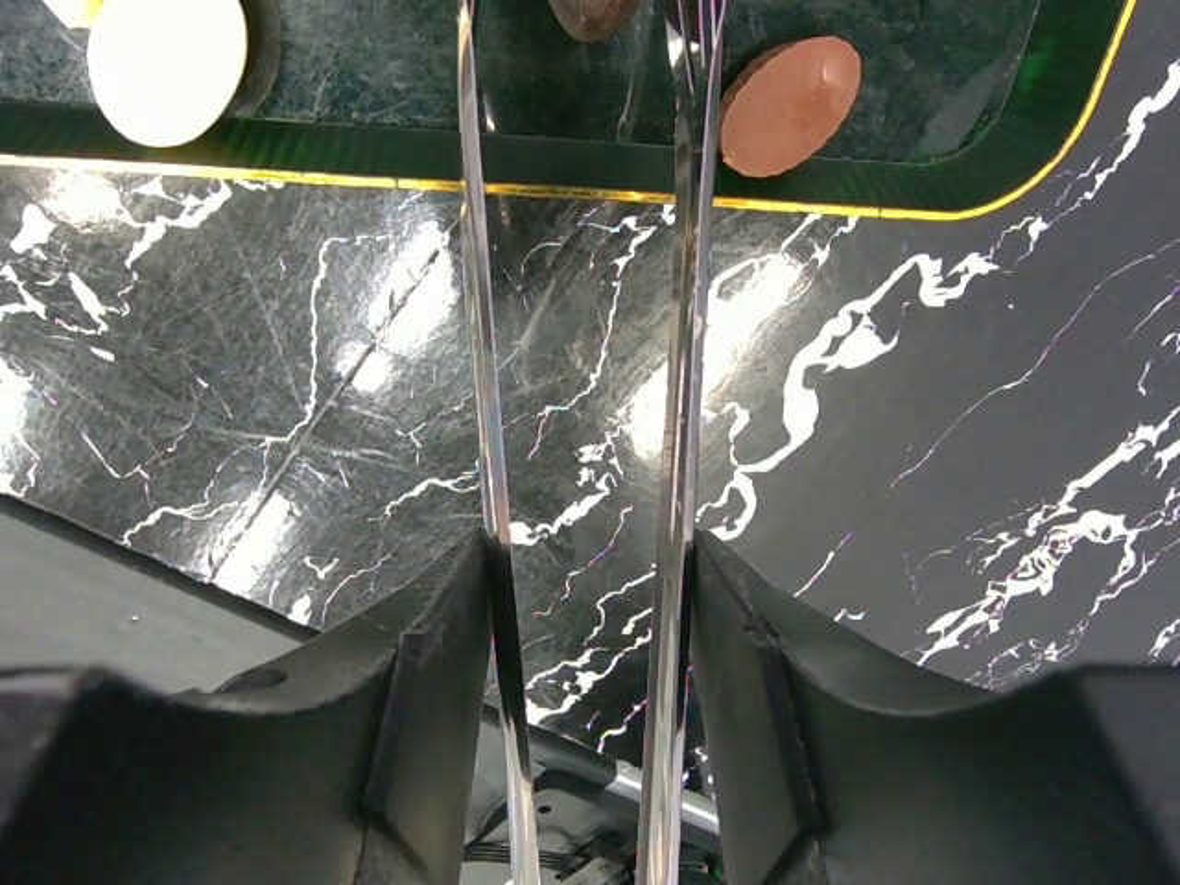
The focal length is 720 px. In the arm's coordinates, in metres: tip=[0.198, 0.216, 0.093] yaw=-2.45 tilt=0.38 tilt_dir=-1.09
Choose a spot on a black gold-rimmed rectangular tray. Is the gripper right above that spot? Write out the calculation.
Black gold-rimmed rectangular tray: pixel (981, 93)
Where the gripper would land: (568, 380)
Offset right in the image ≈ 0.111 m
Offset up in the image ≈ 0.079 m
Image right, in the arm's axes = (cos(yaw), sin(yaw)) = (cos(-2.45), sin(-2.45)) = (-0.770, -0.638)
Image up, in the arm's axes = (-sin(yaw), cos(yaw)) = (0.638, -0.770)
Move = offset right × image right + offset up × image up = 0.111 × (-0.770, -0.638) + 0.079 × (0.638, -0.770) = (-0.035, -0.132) m
New position = tip + move = (0.198, 0.216) + (-0.035, -0.132) = (0.163, 0.084) m
Distance to move = √((-0.035)² + (-0.132)²) = 0.137 m
Lined up (within 0.02 m)? 0.137 ≥ 0.02, so no
